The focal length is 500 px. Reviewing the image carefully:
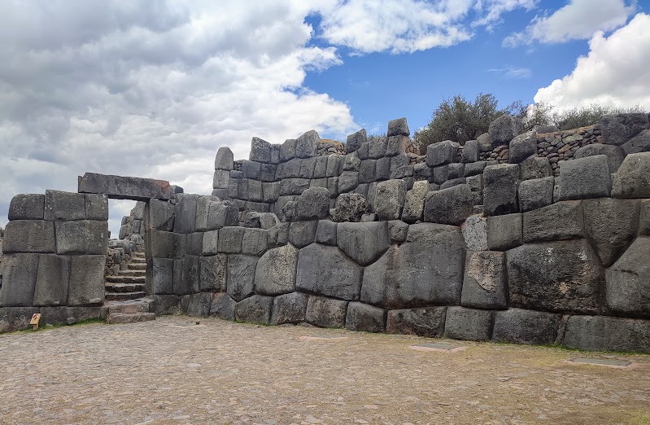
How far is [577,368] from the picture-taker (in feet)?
17.0

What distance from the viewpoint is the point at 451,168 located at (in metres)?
15.5

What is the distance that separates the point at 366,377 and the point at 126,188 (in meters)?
9.27

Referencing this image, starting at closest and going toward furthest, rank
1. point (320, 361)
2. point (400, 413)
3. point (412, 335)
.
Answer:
point (400, 413) → point (320, 361) → point (412, 335)

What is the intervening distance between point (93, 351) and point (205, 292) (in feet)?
14.9

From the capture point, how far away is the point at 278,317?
9.78 meters

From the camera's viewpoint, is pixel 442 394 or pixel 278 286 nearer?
pixel 442 394

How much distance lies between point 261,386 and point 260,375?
1.64 ft

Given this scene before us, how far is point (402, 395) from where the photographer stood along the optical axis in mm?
4465

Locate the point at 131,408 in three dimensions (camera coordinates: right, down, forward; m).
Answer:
(-1.68, 1.70, 4.30)

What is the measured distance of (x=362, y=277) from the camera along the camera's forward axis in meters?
8.72

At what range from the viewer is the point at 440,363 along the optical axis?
579 cm

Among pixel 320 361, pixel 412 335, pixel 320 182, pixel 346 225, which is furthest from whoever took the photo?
pixel 320 182

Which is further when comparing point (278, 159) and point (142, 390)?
point (278, 159)

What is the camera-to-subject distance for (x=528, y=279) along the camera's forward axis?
680 centimetres

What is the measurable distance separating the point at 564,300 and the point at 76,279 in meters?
9.69

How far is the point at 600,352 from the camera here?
6000 millimetres

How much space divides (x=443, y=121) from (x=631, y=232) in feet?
49.0

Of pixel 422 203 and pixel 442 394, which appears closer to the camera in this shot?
pixel 442 394

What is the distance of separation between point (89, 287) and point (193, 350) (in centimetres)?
504

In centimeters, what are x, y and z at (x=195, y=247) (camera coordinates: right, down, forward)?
(-327, 87, 1254)

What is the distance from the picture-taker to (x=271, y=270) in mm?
10227

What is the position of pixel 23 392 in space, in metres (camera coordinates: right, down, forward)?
(-3.06, 1.82, 5.04)
